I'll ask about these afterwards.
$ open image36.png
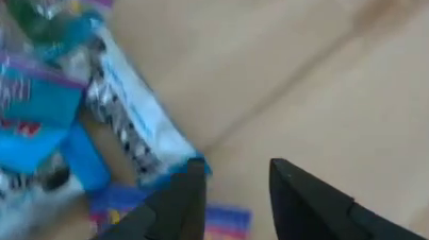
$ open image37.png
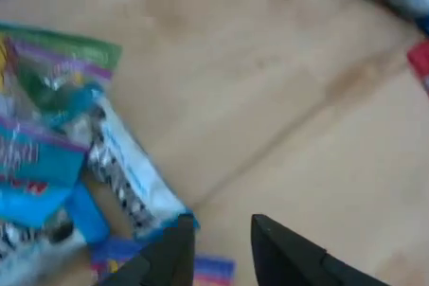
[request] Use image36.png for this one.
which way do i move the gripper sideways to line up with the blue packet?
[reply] left
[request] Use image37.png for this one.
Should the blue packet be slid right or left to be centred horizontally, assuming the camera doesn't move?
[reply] right
